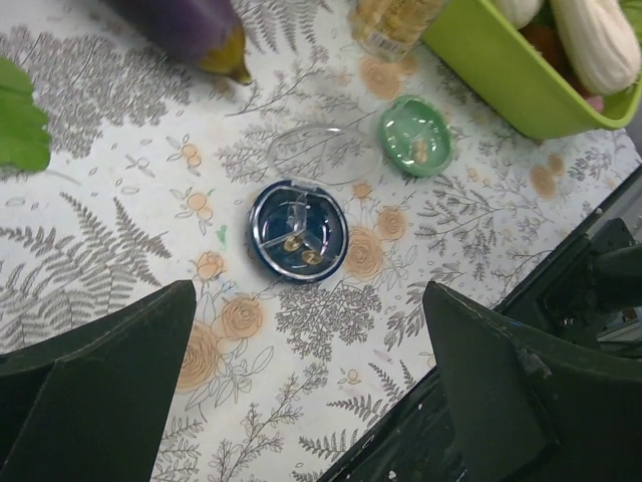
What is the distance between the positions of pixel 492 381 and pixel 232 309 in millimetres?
187

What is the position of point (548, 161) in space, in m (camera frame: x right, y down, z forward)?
(0.268, -0.095, 0.445)

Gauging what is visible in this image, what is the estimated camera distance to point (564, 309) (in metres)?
0.387

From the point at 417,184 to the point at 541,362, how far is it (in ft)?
0.948

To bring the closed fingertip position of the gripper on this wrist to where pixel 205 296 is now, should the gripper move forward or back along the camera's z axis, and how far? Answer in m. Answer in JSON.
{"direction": "forward", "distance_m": 0.100}

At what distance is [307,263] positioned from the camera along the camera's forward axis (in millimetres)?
277

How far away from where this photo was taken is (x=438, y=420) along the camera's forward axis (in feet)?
0.998

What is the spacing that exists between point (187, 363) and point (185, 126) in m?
0.157

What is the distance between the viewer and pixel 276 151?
297 mm

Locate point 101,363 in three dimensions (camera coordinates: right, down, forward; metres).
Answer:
(-0.047, 0.026, 0.087)

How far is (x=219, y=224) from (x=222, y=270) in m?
0.031

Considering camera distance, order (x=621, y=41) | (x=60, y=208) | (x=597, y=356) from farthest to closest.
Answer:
(x=621, y=41) > (x=60, y=208) > (x=597, y=356)

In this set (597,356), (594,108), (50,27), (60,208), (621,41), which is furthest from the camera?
(594,108)

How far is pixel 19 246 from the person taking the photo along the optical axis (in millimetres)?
214

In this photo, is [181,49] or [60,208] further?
[181,49]

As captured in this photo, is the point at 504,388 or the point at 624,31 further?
the point at 624,31

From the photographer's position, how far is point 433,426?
301 millimetres

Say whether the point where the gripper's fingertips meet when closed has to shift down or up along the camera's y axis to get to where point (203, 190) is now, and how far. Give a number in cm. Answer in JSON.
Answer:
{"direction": "up", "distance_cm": 5.5}

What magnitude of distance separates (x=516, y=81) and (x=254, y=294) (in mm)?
313

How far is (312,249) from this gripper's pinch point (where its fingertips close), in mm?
131

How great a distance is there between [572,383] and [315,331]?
0.218 metres

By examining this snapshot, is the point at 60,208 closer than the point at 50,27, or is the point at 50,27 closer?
the point at 60,208

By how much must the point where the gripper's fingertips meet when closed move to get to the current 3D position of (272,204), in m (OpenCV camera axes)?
(-0.026, -0.045, 0.120)

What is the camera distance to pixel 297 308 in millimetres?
274

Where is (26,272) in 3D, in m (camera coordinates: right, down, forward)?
(-0.156, 0.015, 0.212)

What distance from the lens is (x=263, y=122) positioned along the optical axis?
0.979 ft

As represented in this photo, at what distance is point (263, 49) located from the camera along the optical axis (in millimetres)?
314
